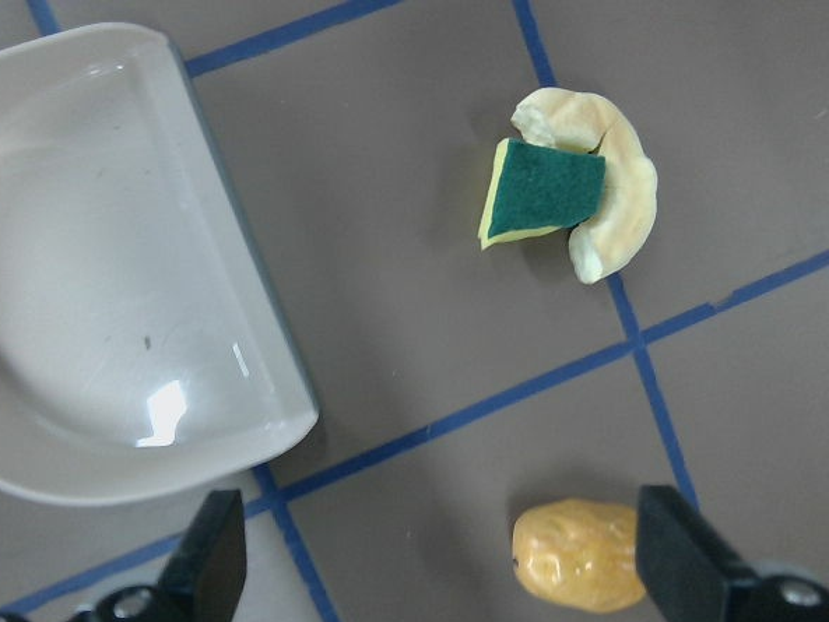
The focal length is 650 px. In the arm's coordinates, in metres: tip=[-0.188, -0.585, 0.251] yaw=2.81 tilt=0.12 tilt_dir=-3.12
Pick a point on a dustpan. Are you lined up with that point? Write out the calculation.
Dustpan: at (88, 278)
Where the gripper would land: (377, 338)
Offset right in the image: about -0.155 m
Offset up in the image: about 0.040 m
Image right, in the arm's axes = (cos(yaw), sin(yaw)) = (cos(2.81), sin(2.81)) = (-0.946, 0.326)
Image up, in the arm's axes = (-sin(yaw), cos(yaw)) = (-0.326, -0.946)
Move = offset right * image right + offset up * image up = -0.155 * (-0.946, 0.326) + 0.040 * (-0.326, -0.946) = (0.134, -0.088) m
New position = tip + move = (-0.188, -0.585) + (0.134, -0.088) = (-0.054, -0.673) m
Distance to move = sqrt(0.134^2 + (-0.088)^2) = 0.160 m
Lined up (within 0.02 m)? 0.160 >= 0.02, so no
